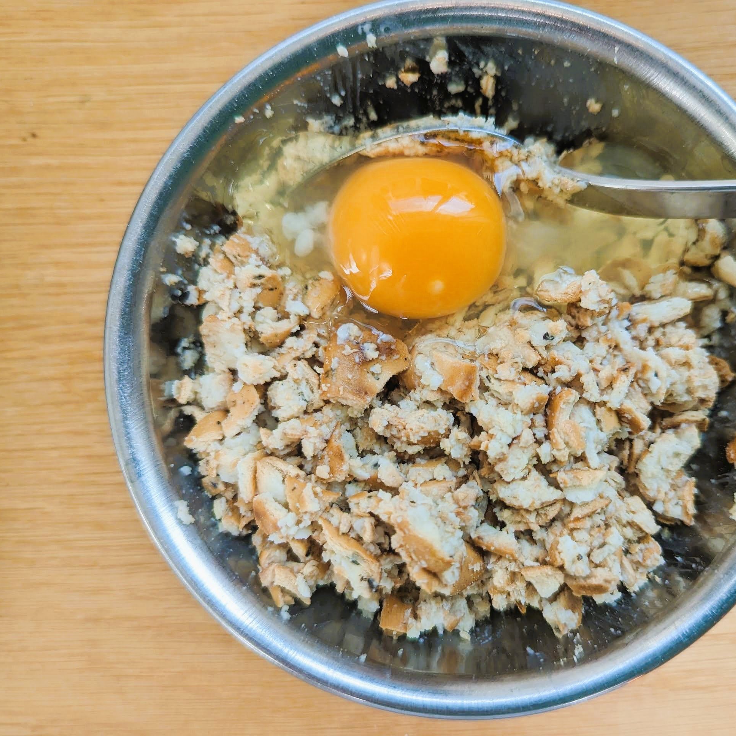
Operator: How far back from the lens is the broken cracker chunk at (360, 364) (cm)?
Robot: About 15.5 centimeters.
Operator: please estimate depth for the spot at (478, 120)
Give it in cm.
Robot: The spot at (478, 120) sits about 16.7 centimeters away.
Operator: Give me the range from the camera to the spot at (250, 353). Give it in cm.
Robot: Close to 15.8 centimeters.
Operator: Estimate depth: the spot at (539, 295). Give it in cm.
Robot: I'd say 16.1 centimeters.
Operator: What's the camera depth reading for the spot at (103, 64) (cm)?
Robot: Close to 17.8 centimeters.
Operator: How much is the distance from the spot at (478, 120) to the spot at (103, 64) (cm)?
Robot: Somewhere around 9.8 centimeters.
